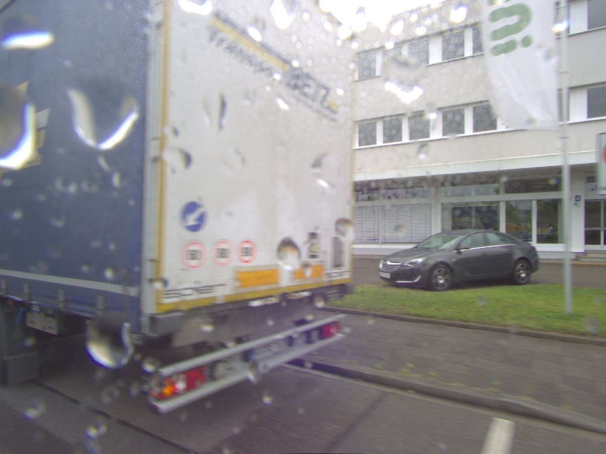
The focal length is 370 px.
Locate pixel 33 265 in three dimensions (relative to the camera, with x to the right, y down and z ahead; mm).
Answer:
(-2145, 300, 3067)

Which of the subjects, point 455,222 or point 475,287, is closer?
point 475,287

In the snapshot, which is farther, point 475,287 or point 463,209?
point 463,209

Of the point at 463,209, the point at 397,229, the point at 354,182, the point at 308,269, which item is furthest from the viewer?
the point at 463,209

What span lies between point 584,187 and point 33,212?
1887cm

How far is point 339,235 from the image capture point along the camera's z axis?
402 cm

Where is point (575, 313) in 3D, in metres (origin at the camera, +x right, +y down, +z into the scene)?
(4.59, 1.41, 6.04)

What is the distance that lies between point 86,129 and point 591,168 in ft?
57.7

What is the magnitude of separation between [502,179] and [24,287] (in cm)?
1833

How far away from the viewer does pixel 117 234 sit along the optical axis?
244 centimetres

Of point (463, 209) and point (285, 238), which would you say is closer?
point (285, 238)

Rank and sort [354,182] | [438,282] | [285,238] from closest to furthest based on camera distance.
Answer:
1. [285,238]
2. [354,182]
3. [438,282]

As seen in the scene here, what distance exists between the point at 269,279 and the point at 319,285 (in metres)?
0.79

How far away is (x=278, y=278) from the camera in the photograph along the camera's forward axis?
3098 millimetres

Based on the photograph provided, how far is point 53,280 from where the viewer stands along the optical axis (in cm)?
293

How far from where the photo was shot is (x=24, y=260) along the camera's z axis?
318 centimetres

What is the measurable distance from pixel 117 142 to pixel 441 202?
18.0m

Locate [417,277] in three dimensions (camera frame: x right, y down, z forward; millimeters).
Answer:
(2748, 1155, 8718)

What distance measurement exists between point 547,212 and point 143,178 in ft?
99.4

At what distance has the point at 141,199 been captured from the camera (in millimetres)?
2327

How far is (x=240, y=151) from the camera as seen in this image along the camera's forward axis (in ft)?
9.25

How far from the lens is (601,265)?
1355cm

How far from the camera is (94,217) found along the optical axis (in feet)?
8.51
